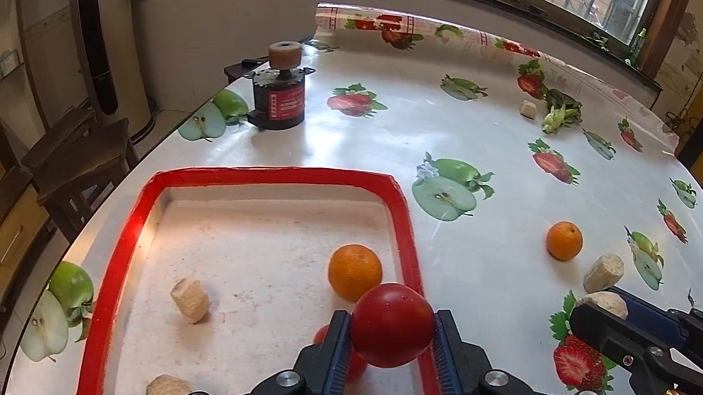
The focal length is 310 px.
Input: Does the left half of the photo contain less or more of the red-rimmed tray located at column 122, row 257 than the right half?
Output: more
Input: If the image centre were the origin and the x-axis pointed left, would the red-rimmed tray located at column 122, row 257's x value be positive or negative?
Output: positive
